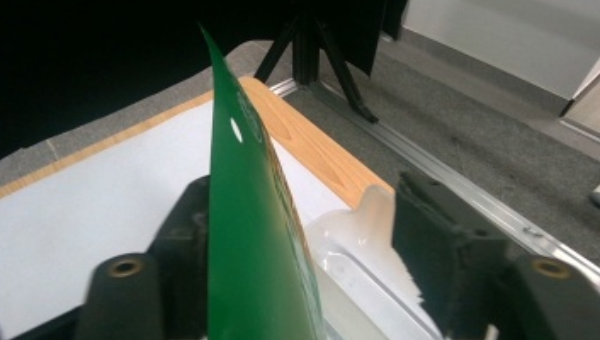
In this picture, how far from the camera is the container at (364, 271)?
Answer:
around 0.31 m
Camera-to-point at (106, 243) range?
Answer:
around 0.33 m
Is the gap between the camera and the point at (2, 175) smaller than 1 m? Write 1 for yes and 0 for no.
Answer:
0
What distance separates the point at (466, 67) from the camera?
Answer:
around 1.60 m
